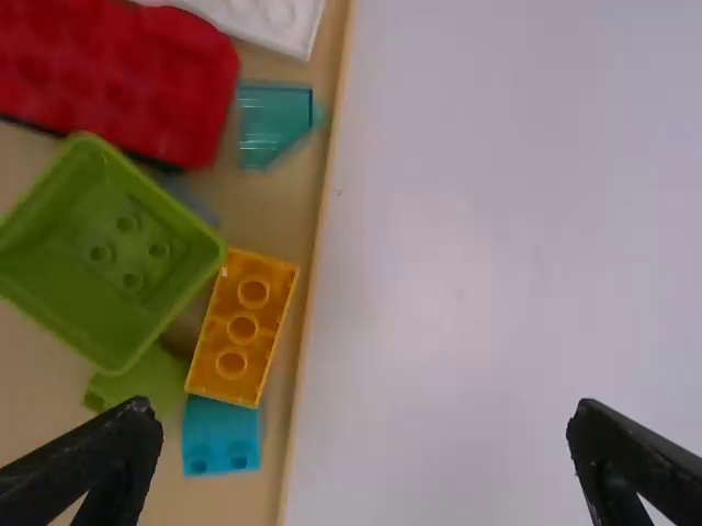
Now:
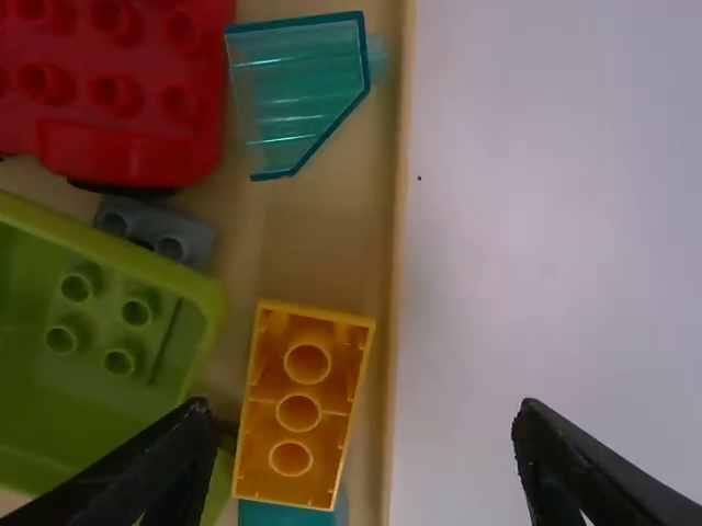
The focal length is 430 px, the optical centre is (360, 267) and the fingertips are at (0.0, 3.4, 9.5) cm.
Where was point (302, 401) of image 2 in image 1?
[245, 323]
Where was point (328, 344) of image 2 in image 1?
[268, 282]
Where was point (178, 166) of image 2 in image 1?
[189, 153]
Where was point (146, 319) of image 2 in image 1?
[162, 255]
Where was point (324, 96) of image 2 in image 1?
[285, 127]
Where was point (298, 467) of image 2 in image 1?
[236, 372]
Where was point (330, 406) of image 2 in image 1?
[264, 327]
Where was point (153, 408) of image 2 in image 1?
[142, 321]
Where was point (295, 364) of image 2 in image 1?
[245, 294]
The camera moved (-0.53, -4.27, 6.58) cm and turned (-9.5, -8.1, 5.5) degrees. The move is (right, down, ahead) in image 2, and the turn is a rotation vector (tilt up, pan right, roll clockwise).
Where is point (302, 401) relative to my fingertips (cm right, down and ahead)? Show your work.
Same point in image 1: (245, 323)
Lens distortion: small
With the camera's turn undone = (245, 323) rotated by (9.5, 8.1, -5.5) degrees = (311, 258)
Parallax in y = 258 − 401 = -143 px
Pixels from centre = 258 − 267 = -9 px
Depth = (focal length × move down − pixels from centre × move ahead) / parallax = (430 × (-4.27) − (-9) × 6.58) / (-143) = (-1836.1 − (-59.22)) / (-143) = -1776.88 / (-143) = 12.4 cm
Right of the camera = (x − centre x) × depth / focal length = (302 − 360) × 12.4 / 430 = -1.7 cm
Down from the camera = (y − centre y) × depth / focal length = (401 − 267) × 12.4 / 430 = 3.9 cm
From the fingertips = (right, down, depth) − fingertips = (-1.7, 3.9, 12.4) − (0.0, 3.4, 9.5) = (-1.7, 0.5, 2.9) cm
Would closing now pinch that exact spot? no
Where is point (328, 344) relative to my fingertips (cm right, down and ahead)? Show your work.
Same point in image 1: (268, 282)
Lens distortion: small
With the camera's turn undone = (268, 282) rotated by (9.5, 8.1, -5.5) degrees = (328, 217)
Parallax in y = 217 − 344 = -127 px
Pixels from centre = 217 − 267 = -50 px
Depth = (focal length × move down − pixels from centre × move ahead) / parallax = (430 × (-4.27) − (-50) × 6.58) / (-127) = (-1836.1 − (-329)) / (-127) = -1507.1 / (-127) = 11.9 cm
Right of the camera = (x − centre x) × depth / focal length = (328 − 360) × 11.9 / 430 = -0.9 cm
Down from the camera = (y − centre y) × depth / focal length = (344 − 267) × 11.9 / 430 = 2.1 cm
From the fingertips = (right, down, depth) − fingertips = (-0.9, 2.1, 11.9) − (0.0, 3.4, 9.5) = (-0.9, -1.3, 2.4) cm
Would closing now pinch that exact spot? no
